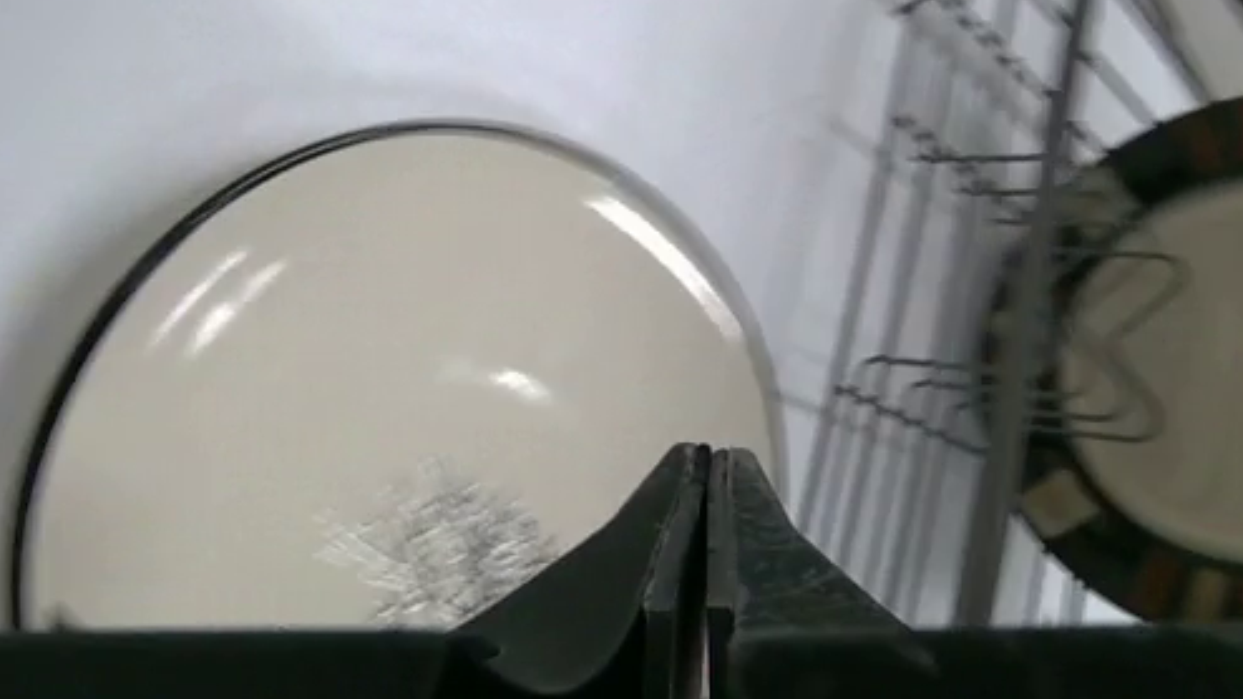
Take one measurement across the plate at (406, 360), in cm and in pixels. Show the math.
Physical span ~ 21.1 cm
Opposite edges: (64, 374), (771, 374)
Span in the image = 771 - 64 = 707 px
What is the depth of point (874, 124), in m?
0.402
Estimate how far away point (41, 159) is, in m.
0.210
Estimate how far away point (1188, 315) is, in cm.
39.8
